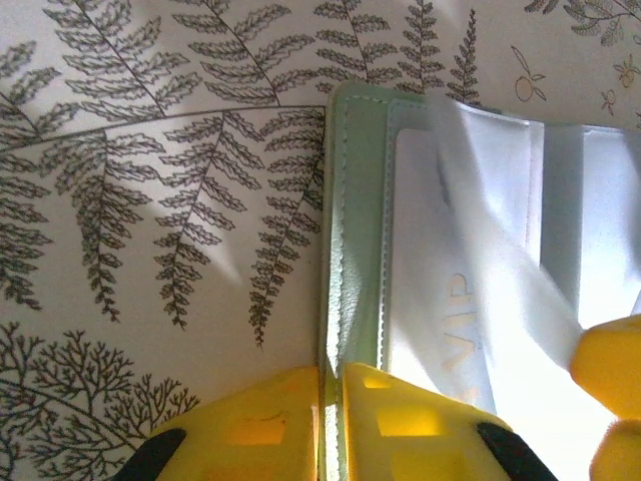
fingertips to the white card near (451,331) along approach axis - 1.7 cm
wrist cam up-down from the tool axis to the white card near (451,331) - 0.2 cm up
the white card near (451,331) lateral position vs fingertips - 3.4 cm right
